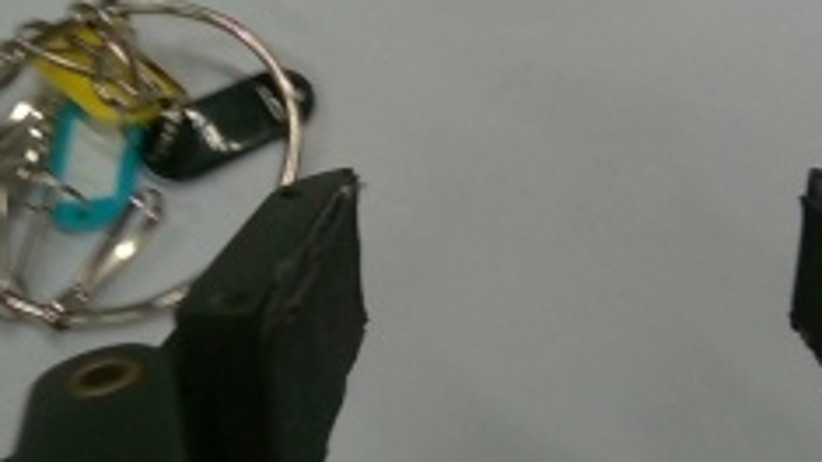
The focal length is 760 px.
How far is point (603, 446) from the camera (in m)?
0.166
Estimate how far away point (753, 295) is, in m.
0.185
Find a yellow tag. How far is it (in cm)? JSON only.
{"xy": [113, 99], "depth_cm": 20.3}
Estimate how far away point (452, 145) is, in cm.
20.7
